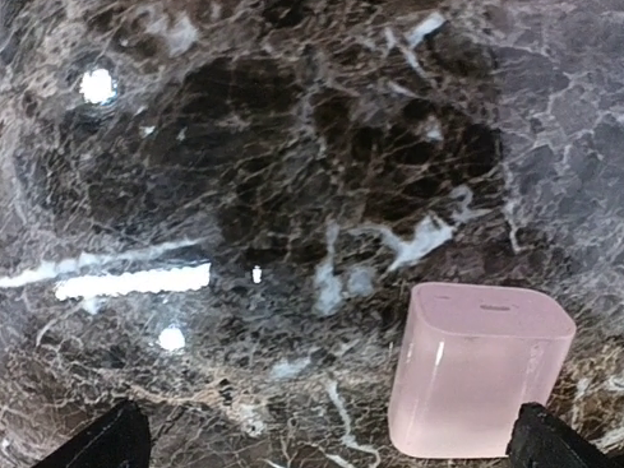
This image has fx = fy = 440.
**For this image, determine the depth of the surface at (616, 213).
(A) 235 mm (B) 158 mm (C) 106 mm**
(C)

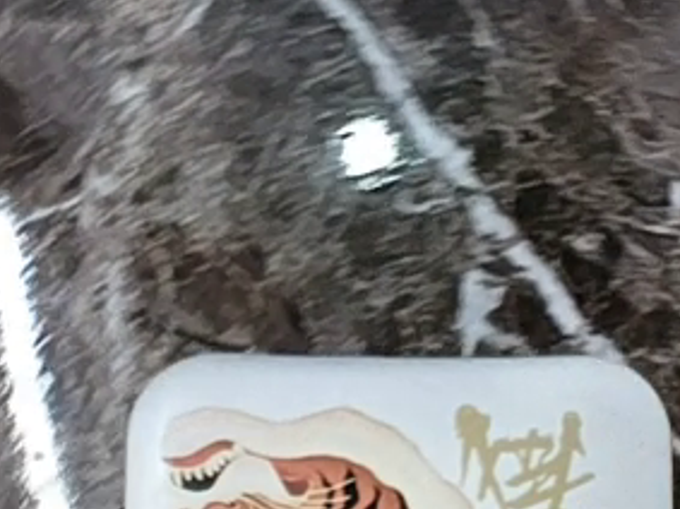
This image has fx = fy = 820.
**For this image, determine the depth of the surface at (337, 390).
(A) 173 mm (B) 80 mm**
(B)

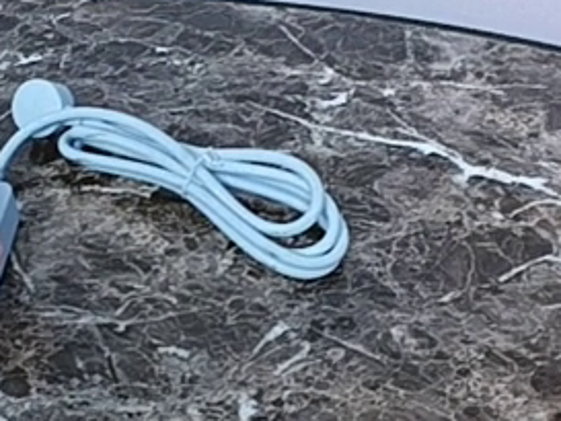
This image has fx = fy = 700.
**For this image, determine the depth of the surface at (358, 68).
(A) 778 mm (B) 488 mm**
(B)

